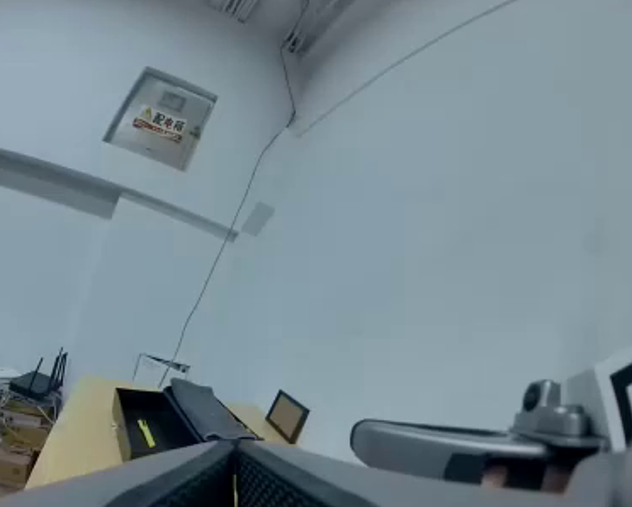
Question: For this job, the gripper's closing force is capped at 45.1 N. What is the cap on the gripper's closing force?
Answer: 45.1 N

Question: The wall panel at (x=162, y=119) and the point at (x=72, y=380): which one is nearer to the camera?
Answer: point at (x=72, y=380)

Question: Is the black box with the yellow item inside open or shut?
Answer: The black box is open.

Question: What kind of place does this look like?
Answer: It looks like an indoor room with tall, plain pale walls and a table at the bottom.

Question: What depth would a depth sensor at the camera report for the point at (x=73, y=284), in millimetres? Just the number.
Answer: 903

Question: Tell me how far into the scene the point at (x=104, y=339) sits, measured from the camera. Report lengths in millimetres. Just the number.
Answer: 906

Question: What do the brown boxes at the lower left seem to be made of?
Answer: Cardboard

